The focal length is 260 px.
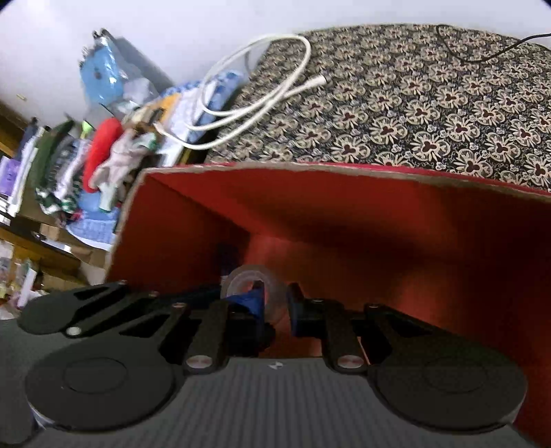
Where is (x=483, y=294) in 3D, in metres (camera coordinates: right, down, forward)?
(0.168, 0.057, 0.154)

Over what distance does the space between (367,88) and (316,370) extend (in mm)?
329

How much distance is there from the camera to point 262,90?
367 mm

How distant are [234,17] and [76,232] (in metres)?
0.654

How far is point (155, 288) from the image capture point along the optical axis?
0.201 metres

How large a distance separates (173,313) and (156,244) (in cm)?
14.0

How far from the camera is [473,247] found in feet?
0.432

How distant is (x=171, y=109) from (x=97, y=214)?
30.1cm

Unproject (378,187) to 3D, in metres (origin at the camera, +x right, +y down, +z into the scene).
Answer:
(0.046, -0.017, 0.110)

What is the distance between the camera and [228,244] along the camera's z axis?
26.8 centimetres

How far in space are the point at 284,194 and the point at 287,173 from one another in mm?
26

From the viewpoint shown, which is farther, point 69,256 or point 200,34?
point 69,256

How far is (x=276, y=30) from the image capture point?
41.3 cm

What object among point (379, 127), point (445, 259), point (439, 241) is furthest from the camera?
point (379, 127)

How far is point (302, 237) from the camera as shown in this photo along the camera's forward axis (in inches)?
8.91

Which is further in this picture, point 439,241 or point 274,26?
point 274,26

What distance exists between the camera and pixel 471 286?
0.529 feet

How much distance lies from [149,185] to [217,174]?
0.074m

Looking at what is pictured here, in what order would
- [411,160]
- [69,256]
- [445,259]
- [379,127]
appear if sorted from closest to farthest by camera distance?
[445,259], [411,160], [379,127], [69,256]

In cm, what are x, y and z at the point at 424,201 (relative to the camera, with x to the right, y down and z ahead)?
(6.9, -1.1, 10.6)

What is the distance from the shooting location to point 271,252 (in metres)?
0.252

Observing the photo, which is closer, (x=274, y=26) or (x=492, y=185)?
(x=492, y=185)

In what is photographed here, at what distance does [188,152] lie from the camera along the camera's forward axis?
408mm
